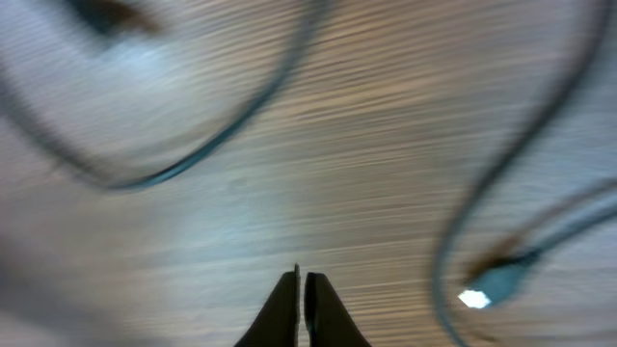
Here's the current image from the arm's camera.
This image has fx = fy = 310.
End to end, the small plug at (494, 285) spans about 2.1 inches.
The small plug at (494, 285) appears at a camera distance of 7.6 inches.
